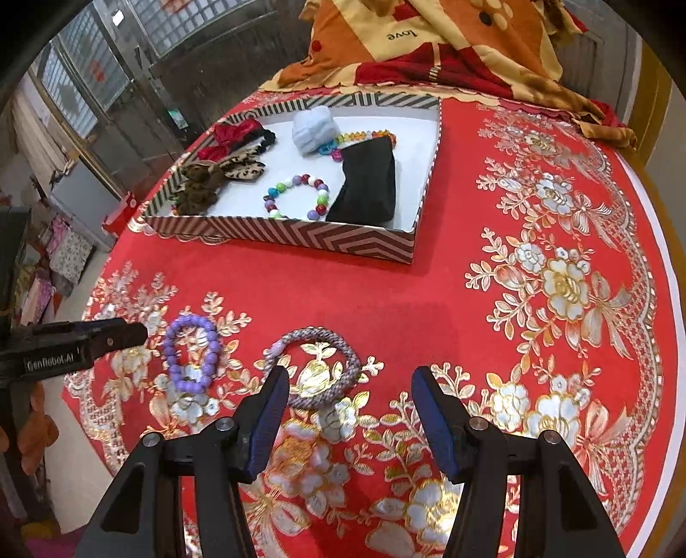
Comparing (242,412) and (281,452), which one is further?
(281,452)

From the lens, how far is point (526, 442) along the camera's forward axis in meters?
0.065

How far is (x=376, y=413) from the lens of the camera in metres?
0.149

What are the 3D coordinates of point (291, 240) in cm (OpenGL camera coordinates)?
(-4.3, 5.0, -20.1)

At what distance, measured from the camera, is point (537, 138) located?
226 mm

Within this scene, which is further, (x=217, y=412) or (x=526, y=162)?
(x=526, y=162)

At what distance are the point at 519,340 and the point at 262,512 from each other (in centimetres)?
20.7

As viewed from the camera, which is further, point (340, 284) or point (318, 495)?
point (340, 284)

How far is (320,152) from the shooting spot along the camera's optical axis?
25.7cm

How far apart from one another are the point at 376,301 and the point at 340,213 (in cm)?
6.8

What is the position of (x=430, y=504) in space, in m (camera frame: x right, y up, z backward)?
(0.050, -0.118, -0.117)

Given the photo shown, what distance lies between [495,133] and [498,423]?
319 millimetres

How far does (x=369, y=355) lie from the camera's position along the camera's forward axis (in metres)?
0.165

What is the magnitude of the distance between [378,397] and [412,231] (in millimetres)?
102

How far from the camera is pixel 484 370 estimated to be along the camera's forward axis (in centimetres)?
14.5

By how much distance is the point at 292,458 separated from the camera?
0.477 ft

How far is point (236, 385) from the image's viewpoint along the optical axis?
0.568 feet

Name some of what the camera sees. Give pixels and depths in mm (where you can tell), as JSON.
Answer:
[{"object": "black pouch", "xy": [368, 189], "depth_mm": 174}, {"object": "striped tray", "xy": [300, 236], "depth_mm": 191}, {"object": "purple bead bracelet", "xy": [191, 358]}, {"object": "grey woven bracelet", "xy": [315, 369]}, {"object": "multicoloured bead bracelet", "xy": [295, 195]}]
